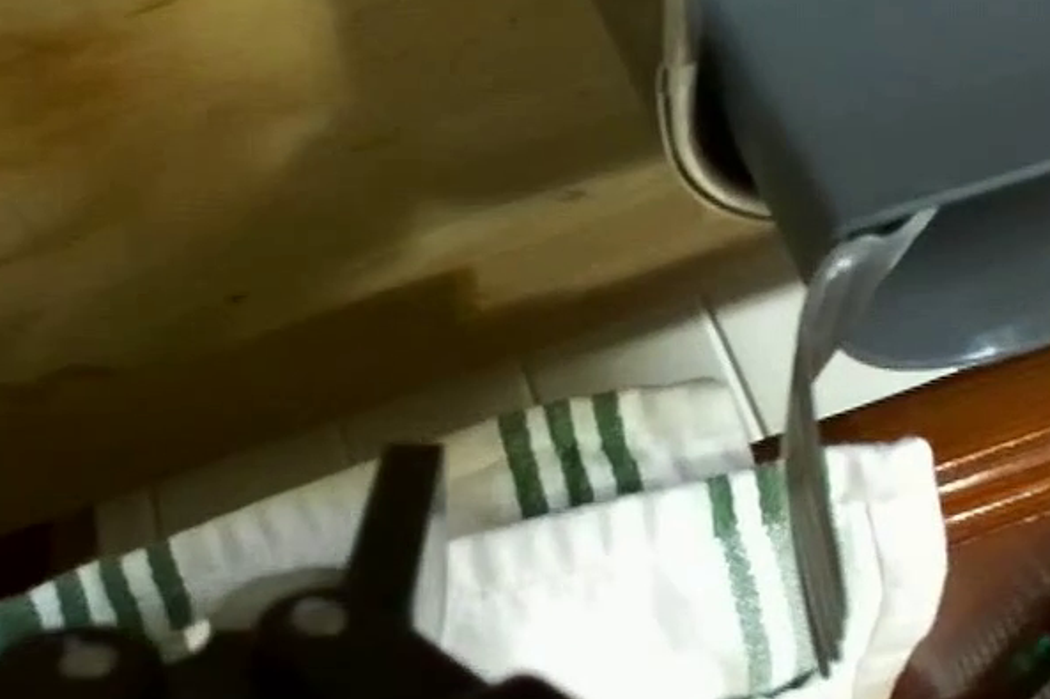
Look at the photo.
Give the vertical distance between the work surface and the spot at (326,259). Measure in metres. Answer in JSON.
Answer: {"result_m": 0.000}
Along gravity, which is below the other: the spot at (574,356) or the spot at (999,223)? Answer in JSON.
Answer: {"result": "spot at (574,356)"}
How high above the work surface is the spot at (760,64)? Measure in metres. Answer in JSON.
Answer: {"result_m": 0.123}
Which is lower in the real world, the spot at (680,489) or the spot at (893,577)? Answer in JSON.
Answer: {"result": "spot at (680,489)"}
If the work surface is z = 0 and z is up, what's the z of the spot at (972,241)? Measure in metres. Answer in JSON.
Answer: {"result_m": 0.140}
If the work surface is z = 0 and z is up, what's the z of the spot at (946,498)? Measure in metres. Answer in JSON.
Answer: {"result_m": 0.148}
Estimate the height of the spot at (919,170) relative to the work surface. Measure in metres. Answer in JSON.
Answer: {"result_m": 0.152}
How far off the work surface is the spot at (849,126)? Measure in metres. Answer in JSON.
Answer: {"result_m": 0.140}
